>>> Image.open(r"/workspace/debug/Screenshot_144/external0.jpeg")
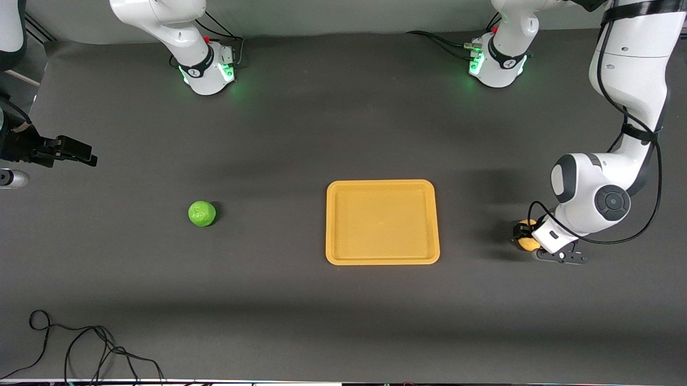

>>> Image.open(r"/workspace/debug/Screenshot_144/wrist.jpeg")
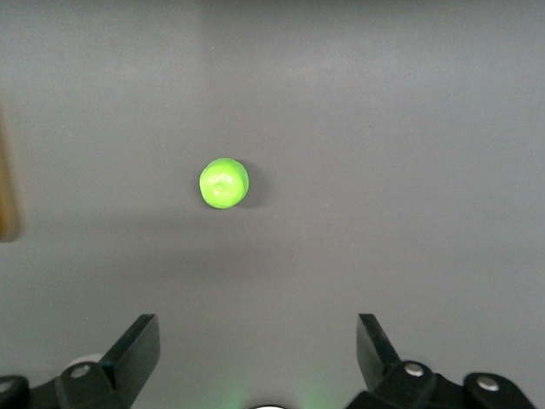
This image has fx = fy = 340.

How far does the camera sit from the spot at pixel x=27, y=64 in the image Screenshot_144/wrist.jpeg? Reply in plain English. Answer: The range from the camera to the spot at pixel x=27, y=64 in the image Screenshot_144/wrist.jpeg is 528 millimeters.
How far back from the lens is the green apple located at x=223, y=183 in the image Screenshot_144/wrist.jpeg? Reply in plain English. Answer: The z-distance from the camera to the green apple located at x=223, y=183 in the image Screenshot_144/wrist.jpeg is 497 millimeters.
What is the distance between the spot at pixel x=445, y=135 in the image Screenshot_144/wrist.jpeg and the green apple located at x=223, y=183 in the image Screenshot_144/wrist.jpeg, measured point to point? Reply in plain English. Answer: The green apple located at x=223, y=183 in the image Screenshot_144/wrist.jpeg lies at a distance from the spot at pixel x=445, y=135 in the image Screenshot_144/wrist.jpeg of about 364 millimeters.
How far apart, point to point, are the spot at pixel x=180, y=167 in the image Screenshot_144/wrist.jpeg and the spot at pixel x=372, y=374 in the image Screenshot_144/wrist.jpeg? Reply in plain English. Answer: The distance separating the spot at pixel x=180, y=167 in the image Screenshot_144/wrist.jpeg and the spot at pixel x=372, y=374 in the image Screenshot_144/wrist.jpeg is roughly 496 millimeters.
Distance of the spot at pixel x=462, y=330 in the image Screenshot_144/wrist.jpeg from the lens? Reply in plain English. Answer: The spot at pixel x=462, y=330 in the image Screenshot_144/wrist.jpeg has a depth from the camera of 631 millimeters.
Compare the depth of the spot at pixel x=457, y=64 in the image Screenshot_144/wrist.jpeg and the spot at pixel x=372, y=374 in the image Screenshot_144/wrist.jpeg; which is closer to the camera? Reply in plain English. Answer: From the camera's viewpoint, the closer of the spot at pixel x=457, y=64 in the image Screenshot_144/wrist.jpeg and the spot at pixel x=372, y=374 in the image Screenshot_144/wrist.jpeg is the spot at pixel x=372, y=374 in the image Screenshot_144/wrist.jpeg.
